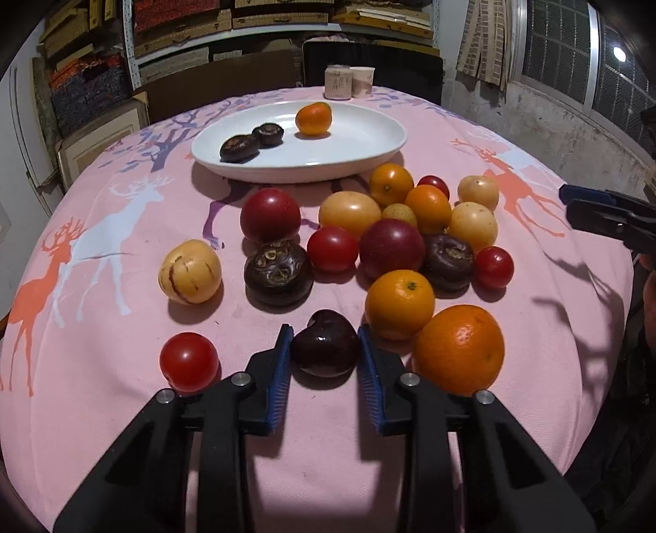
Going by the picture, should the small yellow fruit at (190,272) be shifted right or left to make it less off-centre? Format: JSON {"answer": "right"}
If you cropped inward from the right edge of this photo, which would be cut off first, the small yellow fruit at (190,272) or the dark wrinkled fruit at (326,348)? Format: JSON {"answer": "the dark wrinkled fruit"}
